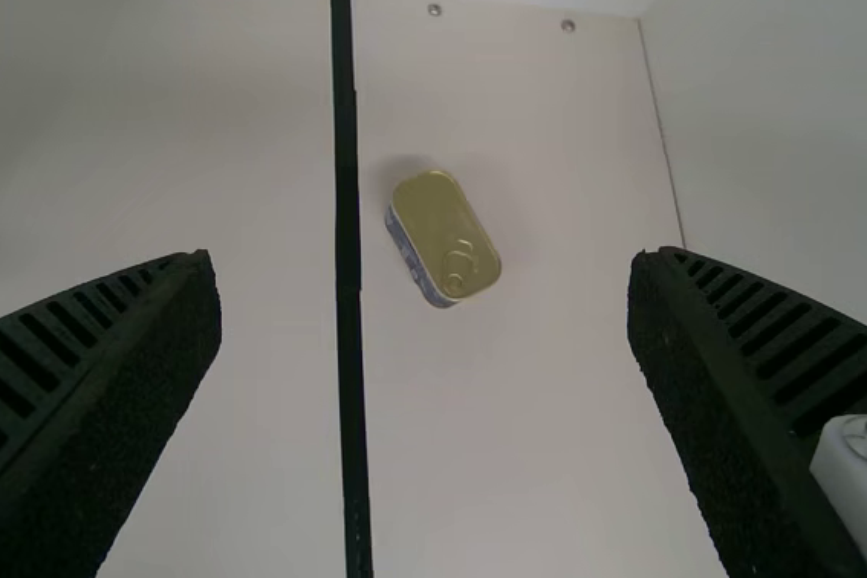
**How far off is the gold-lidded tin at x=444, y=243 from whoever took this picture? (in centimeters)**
about 44.8 centimeters

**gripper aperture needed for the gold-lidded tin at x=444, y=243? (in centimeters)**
about 6.3 centimeters

